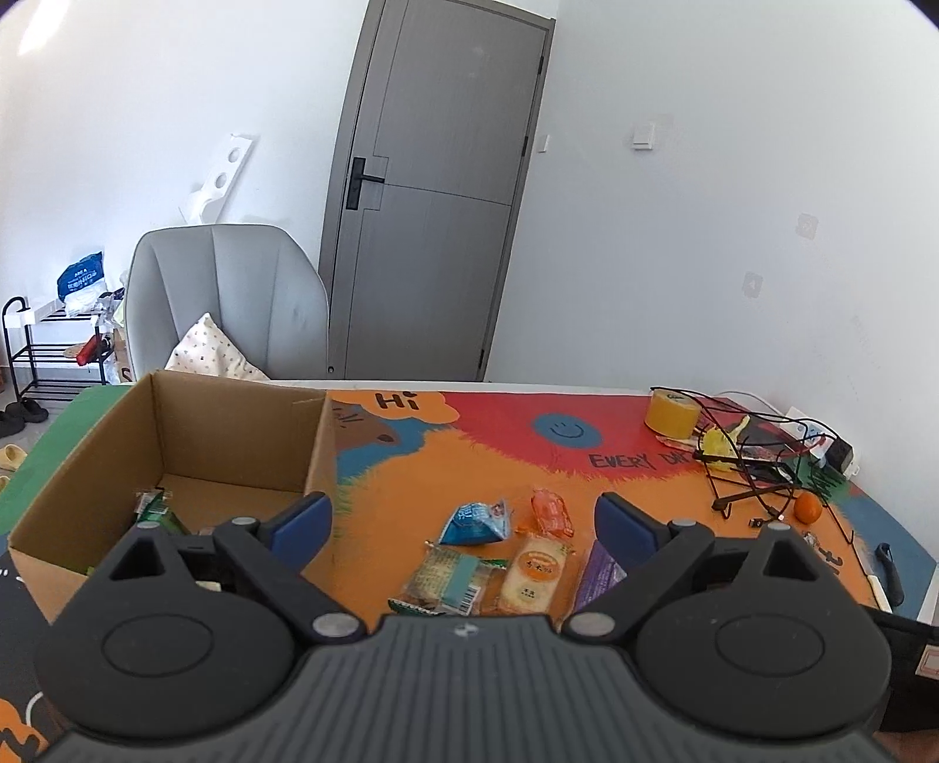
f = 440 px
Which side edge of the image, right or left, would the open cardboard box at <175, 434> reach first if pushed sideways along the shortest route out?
left
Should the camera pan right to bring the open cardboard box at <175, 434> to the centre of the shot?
no
